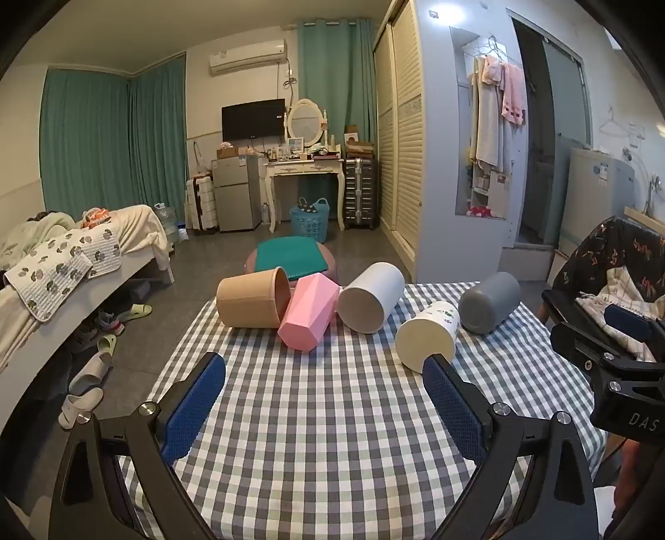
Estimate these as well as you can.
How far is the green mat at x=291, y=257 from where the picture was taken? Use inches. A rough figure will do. It's about 27in away.
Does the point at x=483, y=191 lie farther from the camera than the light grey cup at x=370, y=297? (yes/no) yes
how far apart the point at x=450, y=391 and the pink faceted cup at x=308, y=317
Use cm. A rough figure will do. approx 23cm
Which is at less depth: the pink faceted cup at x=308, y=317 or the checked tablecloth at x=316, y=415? I'd say the checked tablecloth.
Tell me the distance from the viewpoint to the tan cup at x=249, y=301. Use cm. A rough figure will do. I'd estimate 32cm.
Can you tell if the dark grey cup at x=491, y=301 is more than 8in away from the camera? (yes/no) yes
